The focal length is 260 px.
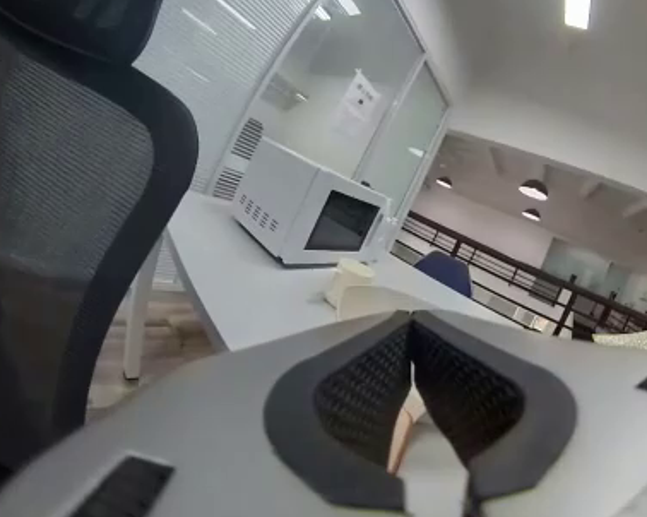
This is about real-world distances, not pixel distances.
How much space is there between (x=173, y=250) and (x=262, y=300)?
20.5cm

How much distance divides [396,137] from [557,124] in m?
1.776

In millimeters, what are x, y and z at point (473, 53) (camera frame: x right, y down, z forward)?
(1573, -2244, 1912)

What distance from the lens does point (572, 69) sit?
140.0 cm

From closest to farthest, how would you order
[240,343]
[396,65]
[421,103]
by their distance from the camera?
[240,343]
[396,65]
[421,103]

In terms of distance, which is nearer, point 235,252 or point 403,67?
point 235,252

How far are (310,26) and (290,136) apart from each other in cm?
64.8

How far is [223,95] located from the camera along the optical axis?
1.094 m

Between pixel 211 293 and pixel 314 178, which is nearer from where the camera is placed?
pixel 211 293

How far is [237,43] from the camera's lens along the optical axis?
3.169 feet

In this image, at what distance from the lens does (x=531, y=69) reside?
170.8 cm

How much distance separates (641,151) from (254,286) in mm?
3280

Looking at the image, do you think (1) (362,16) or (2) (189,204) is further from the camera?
(1) (362,16)

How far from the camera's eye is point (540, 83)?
1.678 metres

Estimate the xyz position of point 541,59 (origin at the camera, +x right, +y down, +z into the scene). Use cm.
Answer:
(238.4, -217.2, 160.3)

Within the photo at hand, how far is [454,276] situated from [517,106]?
6.963 ft

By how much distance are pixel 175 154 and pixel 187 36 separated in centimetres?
113.7

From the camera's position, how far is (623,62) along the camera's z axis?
0.917m

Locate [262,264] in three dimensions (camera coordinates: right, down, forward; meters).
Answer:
(-0.137, 0.016, 0.612)

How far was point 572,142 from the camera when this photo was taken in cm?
157.7

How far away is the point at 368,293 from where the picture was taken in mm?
488

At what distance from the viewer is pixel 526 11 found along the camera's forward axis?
3.840 feet

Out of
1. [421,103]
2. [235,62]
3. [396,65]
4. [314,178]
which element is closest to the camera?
[314,178]
